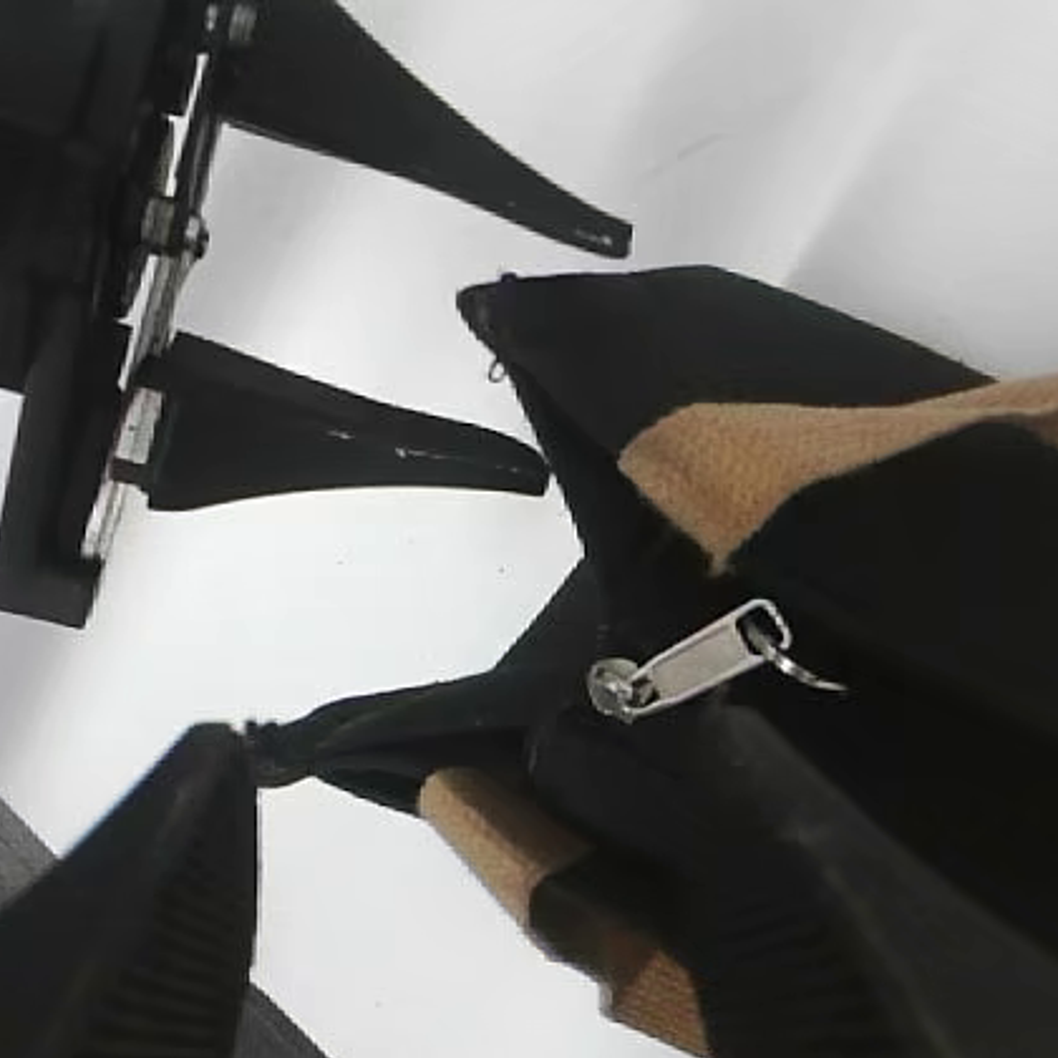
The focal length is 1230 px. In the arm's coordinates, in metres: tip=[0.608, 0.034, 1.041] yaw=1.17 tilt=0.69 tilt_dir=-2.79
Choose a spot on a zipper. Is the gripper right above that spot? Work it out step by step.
Zipper: at (746, 641)
Going straight down, the gripper lands at: (907, 695)
Error right in the picture ≈ 0.006 m (as if seen from straight overhead; perspective puts the point's pixel left of the landing spot)
Error up in the picture ≈ 0.017 m
Picture right, in the arm's axes = (cos(yaw), sin(yaw)) = (cos(1.17), sin(1.17)) = (0.390, 0.921)
Picture up, in the arm's axes = (-sin(yaw), cos(yaw)) = (-0.921, 0.390)
Move = error right × picture right + error up × picture up = 0.006 × (0.390, 0.921) + 0.017 × (-0.921, 0.390) = (-0.013, 0.012) m
Goal = tip + move = (0.608, 0.034) + (-0.013, 0.012) = (0.595, 0.046) m
Length of the move = √((-0.013)² + 0.012²) = 0.018 m
Lined up (within 0.02 m)? 0.018 < 0.02, so yes
